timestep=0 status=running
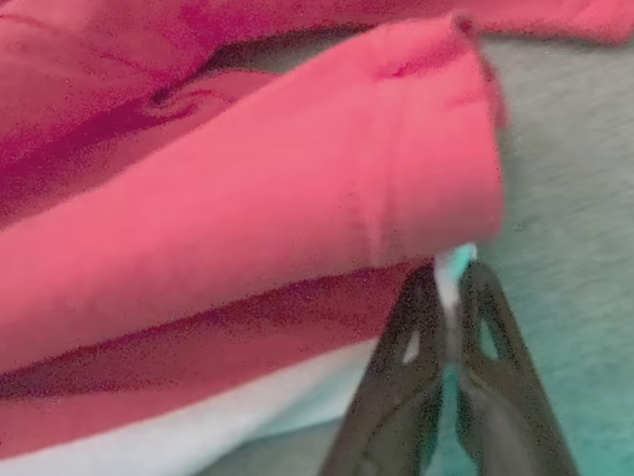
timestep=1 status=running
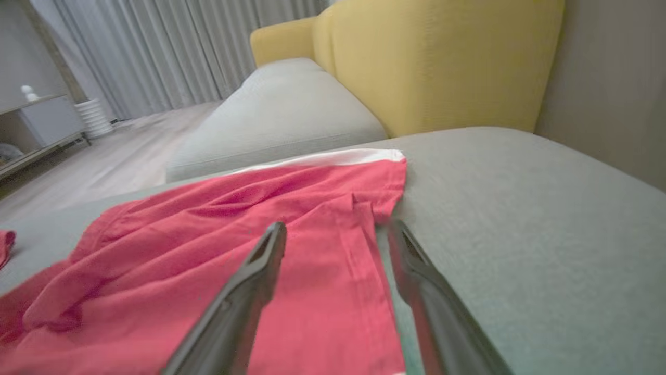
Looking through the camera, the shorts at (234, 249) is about 7 inches away.
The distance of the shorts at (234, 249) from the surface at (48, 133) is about 112 inches.
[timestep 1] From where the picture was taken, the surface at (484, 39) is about 18 inches away.
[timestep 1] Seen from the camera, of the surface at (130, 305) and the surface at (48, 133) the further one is the surface at (48, 133).
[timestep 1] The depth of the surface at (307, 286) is 7 inches.
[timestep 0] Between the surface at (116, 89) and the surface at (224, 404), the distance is 3 inches.
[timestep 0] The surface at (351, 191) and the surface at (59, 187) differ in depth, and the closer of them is the surface at (351, 191).
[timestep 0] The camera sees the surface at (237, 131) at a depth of 4 inches.
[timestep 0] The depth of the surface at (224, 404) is 4 inches.
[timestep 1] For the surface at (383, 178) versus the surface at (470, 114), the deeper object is the surface at (470, 114).
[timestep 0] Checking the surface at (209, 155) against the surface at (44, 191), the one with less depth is the surface at (209, 155).
